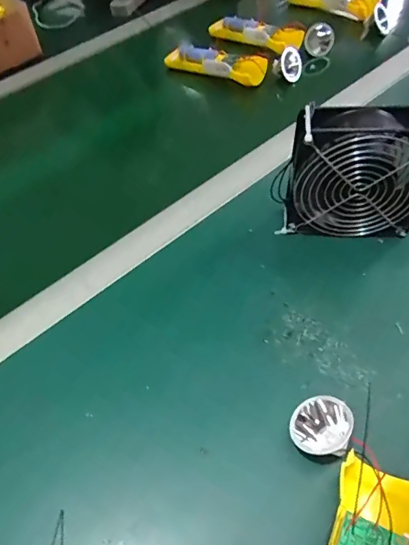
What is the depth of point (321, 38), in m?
0.682
